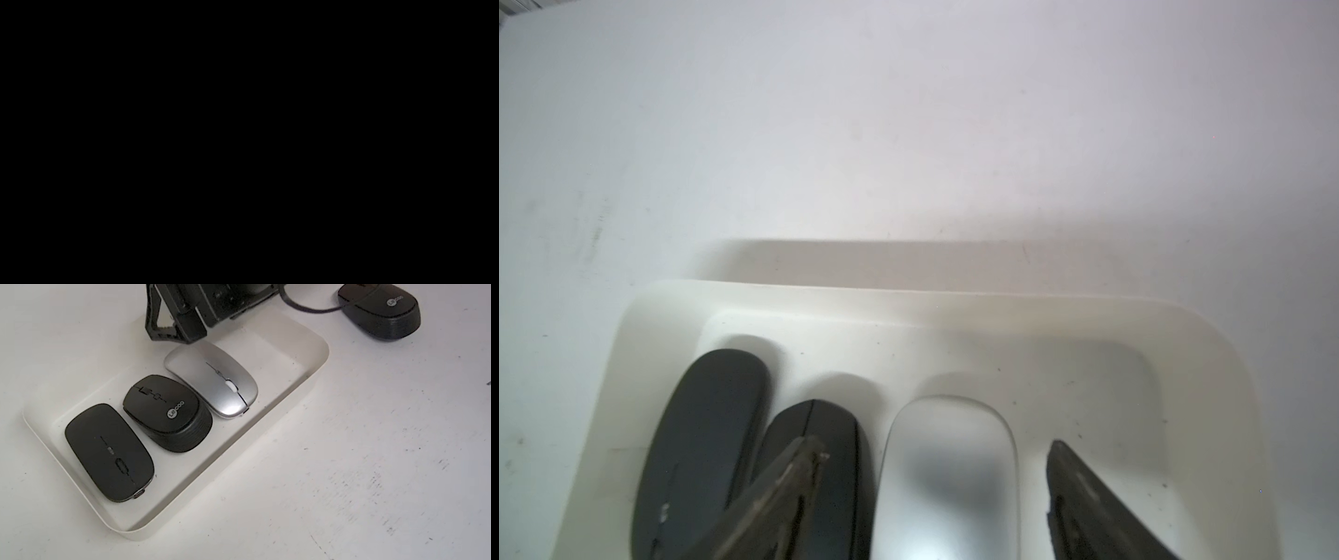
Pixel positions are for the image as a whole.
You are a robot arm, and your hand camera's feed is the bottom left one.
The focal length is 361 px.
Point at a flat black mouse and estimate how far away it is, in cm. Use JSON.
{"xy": [110, 452], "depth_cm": 34.0}
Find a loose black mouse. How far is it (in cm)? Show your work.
Pixel: (380, 307)
Opposite edges: (340, 289), (418, 328)
Apparent size = sqrt((418 - 340)**2 + (328 - 289)**2) = 87 px
True size ~ 9.5 cm
Distance from the camera = focal length * true size / apparent size = 361 * 9.5 / 87 = 39.4 cm
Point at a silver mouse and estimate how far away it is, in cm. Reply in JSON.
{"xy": [211, 380], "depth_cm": 38.4}
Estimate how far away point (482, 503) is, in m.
0.311
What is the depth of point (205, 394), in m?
0.380
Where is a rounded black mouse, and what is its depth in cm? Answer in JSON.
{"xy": [167, 413], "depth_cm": 34.8}
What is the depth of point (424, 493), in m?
0.320
